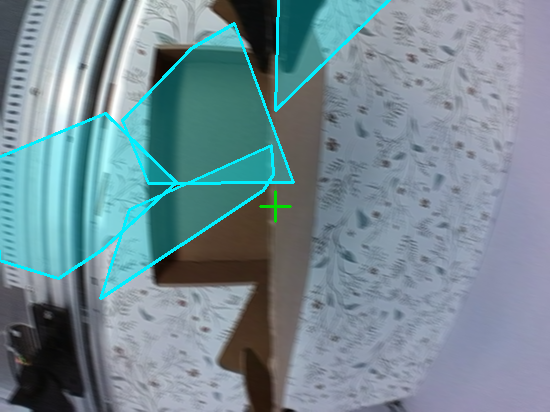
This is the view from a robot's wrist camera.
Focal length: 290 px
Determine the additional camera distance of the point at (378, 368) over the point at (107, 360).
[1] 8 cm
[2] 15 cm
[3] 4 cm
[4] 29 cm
2
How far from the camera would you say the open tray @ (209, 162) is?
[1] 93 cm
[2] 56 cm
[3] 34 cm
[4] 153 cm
3
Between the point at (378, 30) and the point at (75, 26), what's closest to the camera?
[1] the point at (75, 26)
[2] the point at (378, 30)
1
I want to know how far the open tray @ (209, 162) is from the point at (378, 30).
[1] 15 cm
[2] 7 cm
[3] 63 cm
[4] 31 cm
4
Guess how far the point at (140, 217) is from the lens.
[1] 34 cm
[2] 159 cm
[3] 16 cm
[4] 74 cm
1
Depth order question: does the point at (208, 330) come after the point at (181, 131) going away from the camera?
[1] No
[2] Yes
2
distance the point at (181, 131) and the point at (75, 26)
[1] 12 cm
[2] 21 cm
2
